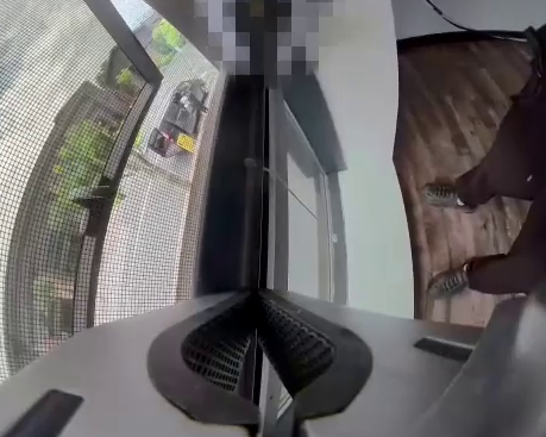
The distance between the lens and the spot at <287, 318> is 82 mm.
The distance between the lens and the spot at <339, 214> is 938 mm.
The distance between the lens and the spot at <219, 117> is 124 mm.
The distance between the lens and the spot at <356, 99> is 502 mm.
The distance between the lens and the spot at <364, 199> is 889 mm.
